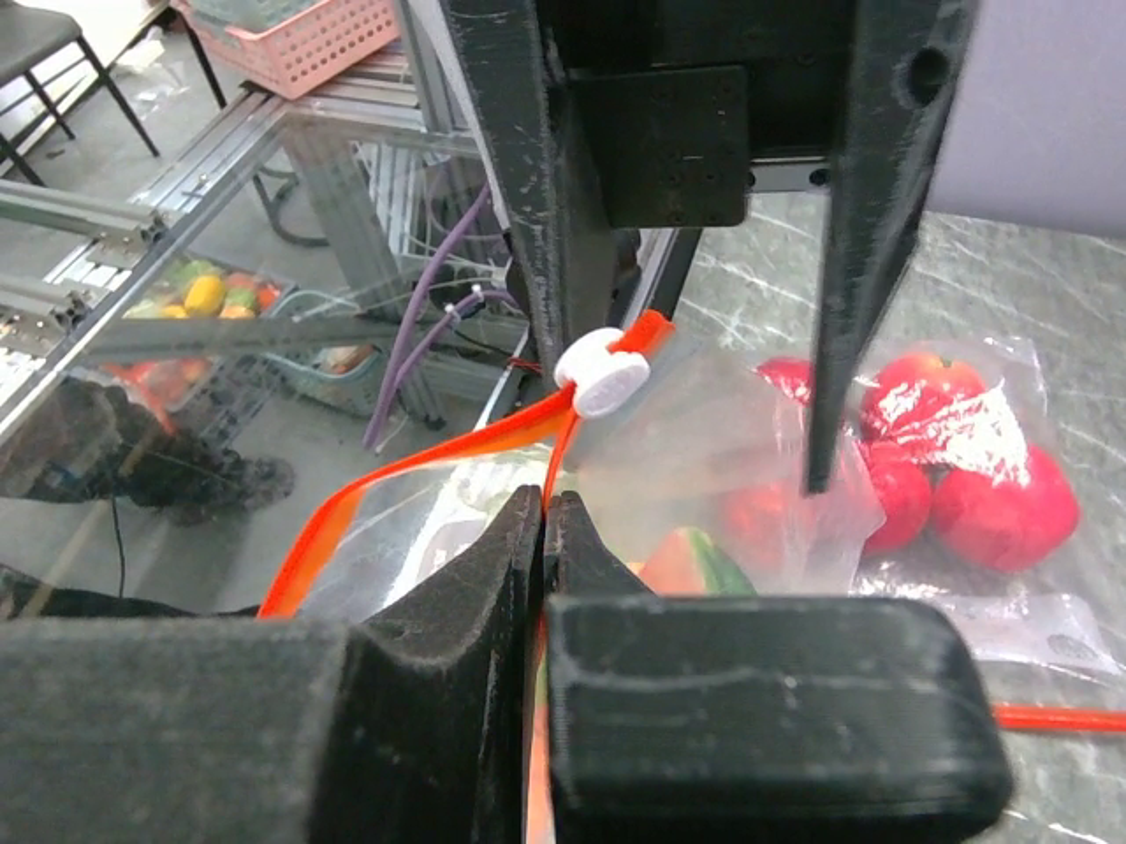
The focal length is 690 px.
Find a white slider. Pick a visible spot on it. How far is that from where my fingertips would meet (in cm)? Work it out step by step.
Where the fingertips would meet: pixel (561, 495), depth ≈ 14.9 cm
White slider: pixel (607, 377), depth ≈ 12.4 cm
Forward = object depth - fingertip depth = 12.4 - 14.9 = -2.5 cm
Right of the fingertips ≈ 0.9 cm
Down from the fingertips ≈ -2.4 cm
Straight-line distance = √(forward² + right² + down²) = √((-2.5)² + 0.9² + (-2.4)²) = 3.6 cm
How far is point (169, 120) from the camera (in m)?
2.592
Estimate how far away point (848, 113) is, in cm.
12.6
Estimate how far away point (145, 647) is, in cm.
3.3
